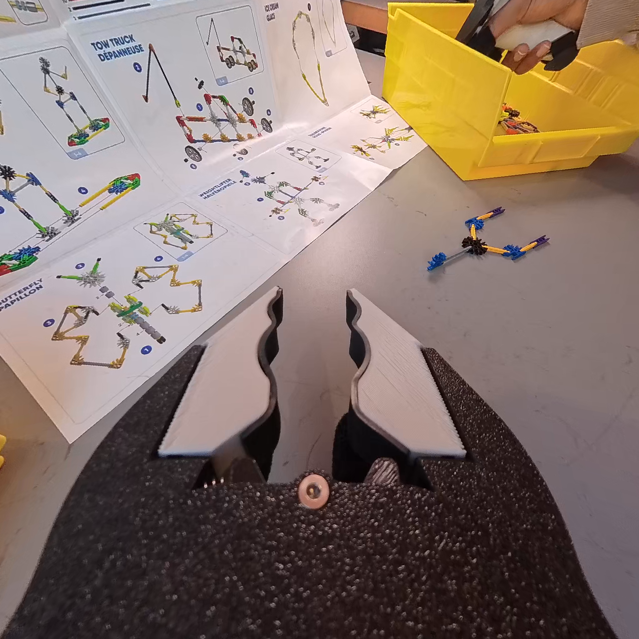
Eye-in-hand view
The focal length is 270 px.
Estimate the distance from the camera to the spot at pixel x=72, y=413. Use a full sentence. The image puts the spot at pixel x=72, y=413 at a depth of 16.1 cm.
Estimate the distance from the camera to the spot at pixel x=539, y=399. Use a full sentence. The image puts the spot at pixel x=539, y=399 at a depth of 18.0 cm.
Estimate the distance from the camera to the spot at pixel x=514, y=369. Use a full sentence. The image puts the spot at pixel x=514, y=369 at a depth of 19.1 cm.
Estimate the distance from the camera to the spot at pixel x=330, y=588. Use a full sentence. The image puts the spot at pixel x=330, y=588 at a depth of 4.1 cm.
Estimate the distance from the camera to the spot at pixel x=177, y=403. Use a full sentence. The image puts the spot at pixel x=177, y=403 at a depth of 7.4 cm.
